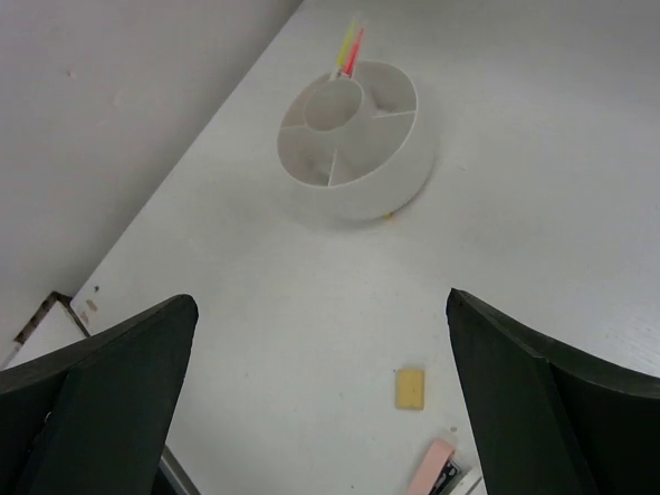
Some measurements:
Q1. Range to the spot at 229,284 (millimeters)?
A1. 531 millimeters from the camera.

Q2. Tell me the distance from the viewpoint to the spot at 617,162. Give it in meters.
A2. It's 0.39 meters away.

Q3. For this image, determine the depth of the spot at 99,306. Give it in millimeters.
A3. Roughly 619 millimeters from the viewpoint.

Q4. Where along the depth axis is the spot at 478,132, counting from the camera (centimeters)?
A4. 46 centimeters or so.

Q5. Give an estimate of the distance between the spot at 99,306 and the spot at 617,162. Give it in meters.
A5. Around 0.64 meters.

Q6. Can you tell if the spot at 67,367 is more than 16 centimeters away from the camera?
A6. No.

